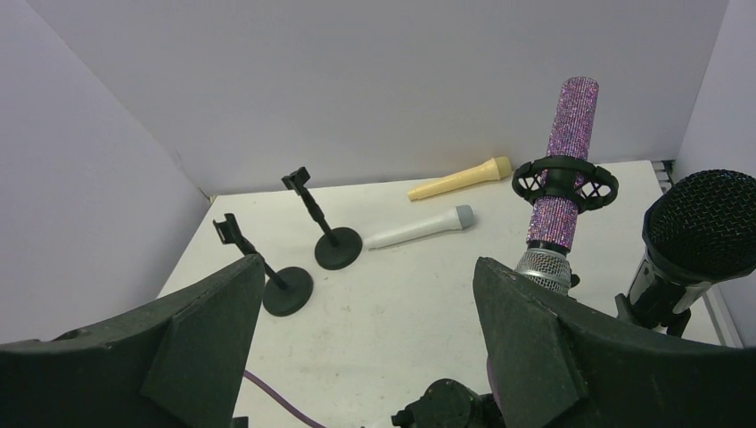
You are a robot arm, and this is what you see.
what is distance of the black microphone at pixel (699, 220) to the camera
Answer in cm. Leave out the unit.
17.1

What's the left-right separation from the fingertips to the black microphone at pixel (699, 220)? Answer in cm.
right by 14.8

